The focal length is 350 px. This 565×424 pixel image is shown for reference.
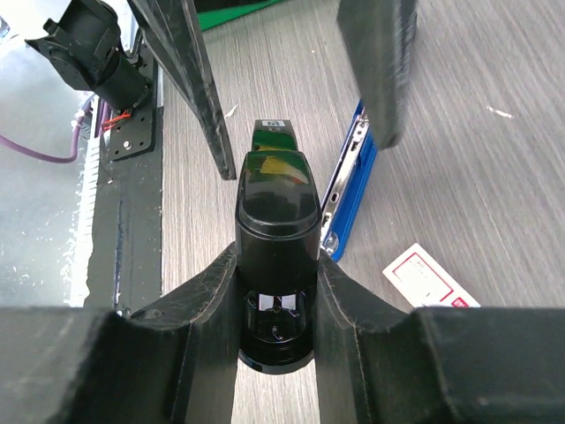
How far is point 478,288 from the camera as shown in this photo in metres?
0.28

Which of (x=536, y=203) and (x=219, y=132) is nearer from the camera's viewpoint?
(x=219, y=132)

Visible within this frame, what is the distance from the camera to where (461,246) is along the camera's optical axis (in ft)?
0.96

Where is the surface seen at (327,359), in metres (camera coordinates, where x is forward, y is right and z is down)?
(0.083, 0.011, 0.036)

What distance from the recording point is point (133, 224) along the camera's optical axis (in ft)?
1.37

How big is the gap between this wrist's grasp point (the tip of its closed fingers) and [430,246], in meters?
0.20

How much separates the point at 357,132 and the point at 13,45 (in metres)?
0.74

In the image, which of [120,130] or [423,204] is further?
[120,130]

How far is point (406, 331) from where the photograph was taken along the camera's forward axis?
0.132 feet

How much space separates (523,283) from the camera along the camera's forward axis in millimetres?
269

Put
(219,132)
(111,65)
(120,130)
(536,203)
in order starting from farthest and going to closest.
(120,130)
(111,65)
(536,203)
(219,132)

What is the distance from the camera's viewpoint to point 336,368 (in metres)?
0.07

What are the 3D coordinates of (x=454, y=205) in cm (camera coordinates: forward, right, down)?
(30.6, 15.2, -0.6)

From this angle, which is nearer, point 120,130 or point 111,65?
point 111,65

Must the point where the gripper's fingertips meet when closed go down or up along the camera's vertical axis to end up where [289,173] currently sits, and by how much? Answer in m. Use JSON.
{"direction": "up", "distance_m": 0.031}

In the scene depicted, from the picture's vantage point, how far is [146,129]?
0.46 meters

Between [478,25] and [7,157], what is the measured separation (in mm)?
687

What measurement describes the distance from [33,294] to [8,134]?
31.1cm

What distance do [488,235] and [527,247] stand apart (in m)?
0.03

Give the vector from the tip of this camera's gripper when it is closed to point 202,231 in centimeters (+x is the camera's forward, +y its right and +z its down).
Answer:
(23.4, -8.7, 0.4)

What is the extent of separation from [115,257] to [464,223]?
376 mm

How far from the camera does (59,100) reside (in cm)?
56.1

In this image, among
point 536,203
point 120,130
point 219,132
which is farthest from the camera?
point 120,130

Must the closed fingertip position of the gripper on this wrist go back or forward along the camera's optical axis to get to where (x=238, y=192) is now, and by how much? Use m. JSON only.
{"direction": "back", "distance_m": 0.034}

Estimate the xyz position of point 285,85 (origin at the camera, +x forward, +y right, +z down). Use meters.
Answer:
(0.418, 0.002, -0.153)

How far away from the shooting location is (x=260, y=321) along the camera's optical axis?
0.396 ft

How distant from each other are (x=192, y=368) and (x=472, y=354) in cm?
4.7
